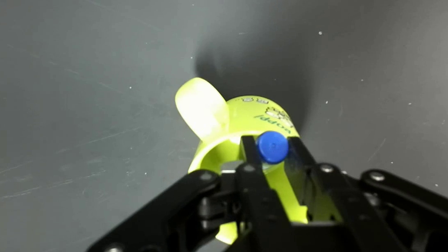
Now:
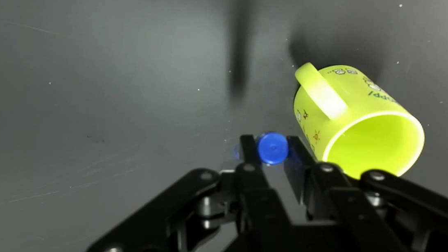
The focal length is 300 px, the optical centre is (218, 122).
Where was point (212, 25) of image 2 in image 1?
[112, 32]
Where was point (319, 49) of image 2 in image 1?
[232, 74]
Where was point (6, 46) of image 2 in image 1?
out of view
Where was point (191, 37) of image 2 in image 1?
[89, 43]
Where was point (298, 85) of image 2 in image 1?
hidden
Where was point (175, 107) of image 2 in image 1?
[74, 122]
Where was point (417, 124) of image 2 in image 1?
hidden
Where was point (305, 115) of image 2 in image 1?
hidden
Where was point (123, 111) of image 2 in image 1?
[18, 118]
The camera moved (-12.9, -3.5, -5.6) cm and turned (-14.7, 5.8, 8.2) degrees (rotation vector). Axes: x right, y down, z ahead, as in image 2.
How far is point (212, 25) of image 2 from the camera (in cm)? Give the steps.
Same point in image 1: (112, 32)
Lens distortion: small
With the camera's turn undone = (112, 32) rotated by (14.7, -5.8, -8.2) degrees = (41, -46)
Shift in x = 41 - 212 = -171 px
Pixels from centre = 41 - 218 = -177 px
Depth = (focal length × move right - pixels from centre × move ahead) / shift = (300 × (-12.9) - (-177) × (-5.6)) / (-171) = (-3870 - 991.2) / (-171) = -4861.2 / (-171) = 28.4 cm
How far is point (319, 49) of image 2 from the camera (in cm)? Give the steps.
Same point in image 1: (232, 74)
Lens distortion: small
With the camera's turn undone = (232, 74) rotated by (14.7, -5.8, -8.2) degrees = (188, -10)
Shift in x = 188 - 319 = -131 px
Pixels from centre = 188 - 218 = -30 px
Depth = (focal length × move right - pixels from centre × move ahead) / shift = (300 × (-12.9) - (-30) × (-5.6)) / (-131) = (-3870 - 168) / (-131) = -4038 / (-131) = 30.8 cm
